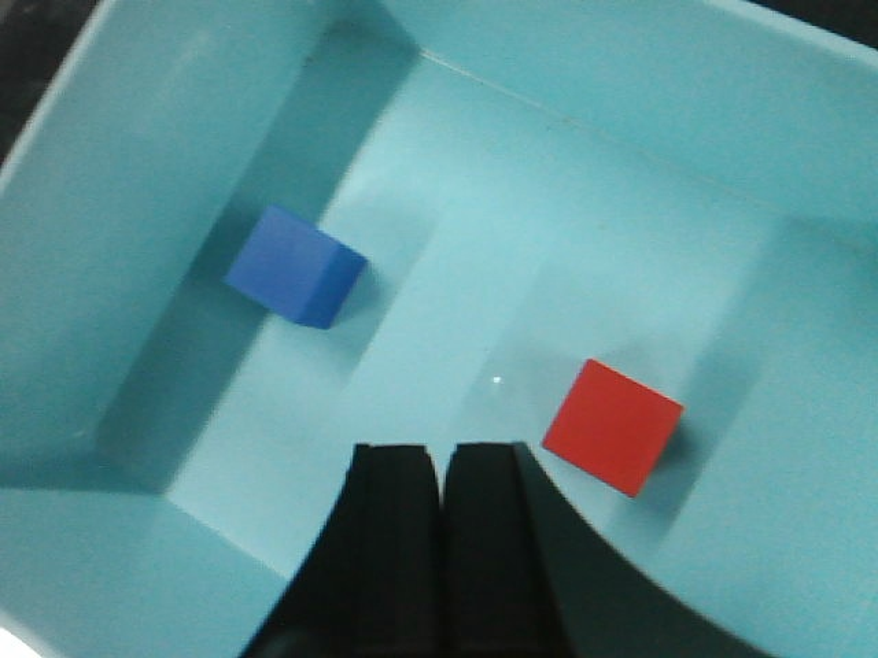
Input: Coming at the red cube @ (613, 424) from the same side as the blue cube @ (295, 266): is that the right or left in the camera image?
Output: Left.
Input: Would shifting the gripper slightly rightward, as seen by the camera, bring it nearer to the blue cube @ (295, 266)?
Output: No.
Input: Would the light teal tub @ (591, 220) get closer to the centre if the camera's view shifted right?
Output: Yes.
